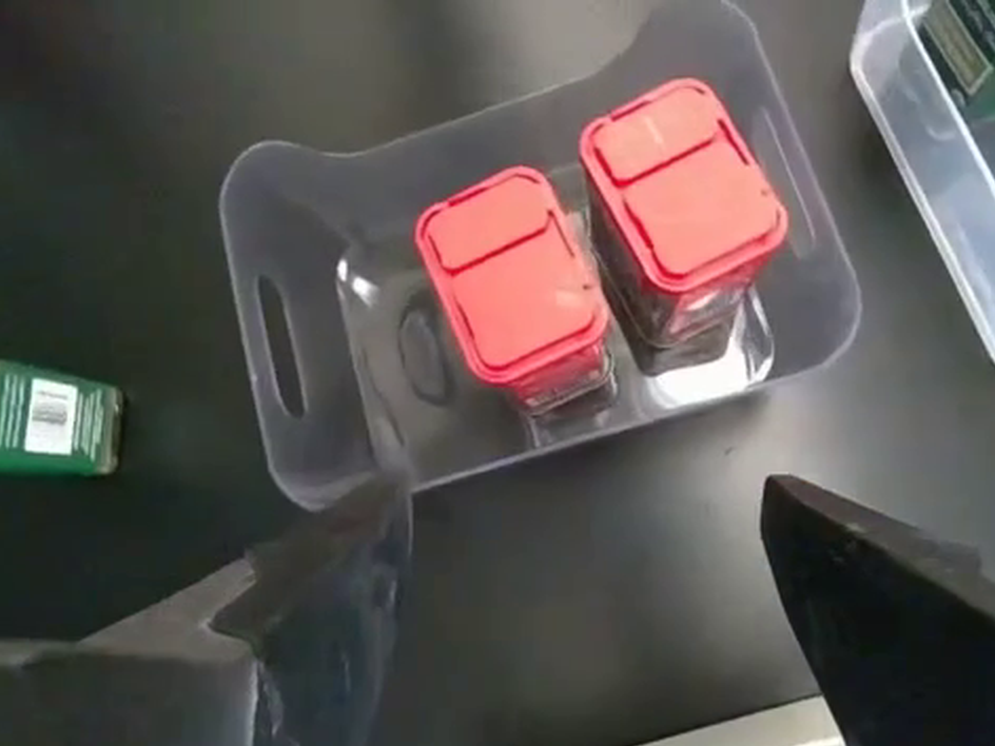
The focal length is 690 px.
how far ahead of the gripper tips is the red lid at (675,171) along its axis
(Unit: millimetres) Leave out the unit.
140

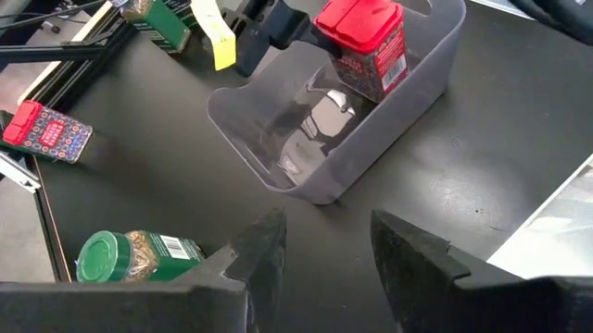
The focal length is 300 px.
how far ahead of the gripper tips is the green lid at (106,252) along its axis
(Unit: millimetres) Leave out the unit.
94

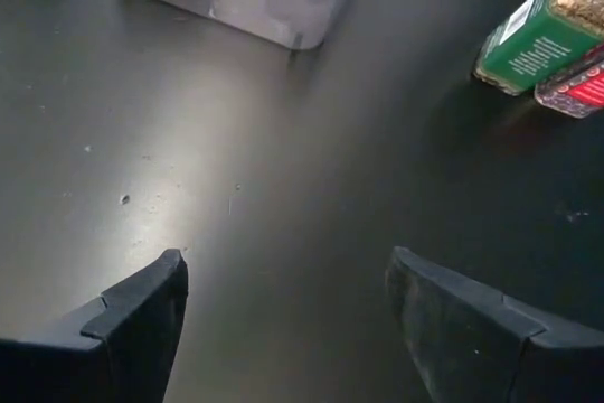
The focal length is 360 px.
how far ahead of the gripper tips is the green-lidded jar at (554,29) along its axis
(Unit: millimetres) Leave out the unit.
158

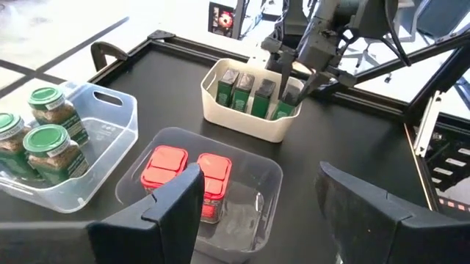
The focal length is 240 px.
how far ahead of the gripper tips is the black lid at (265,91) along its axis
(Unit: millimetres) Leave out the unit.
373

